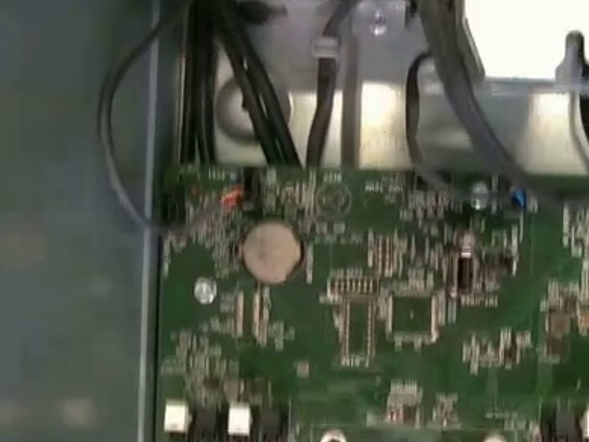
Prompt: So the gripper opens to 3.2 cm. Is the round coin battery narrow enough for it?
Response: yes

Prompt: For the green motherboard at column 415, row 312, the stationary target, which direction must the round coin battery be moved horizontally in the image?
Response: right

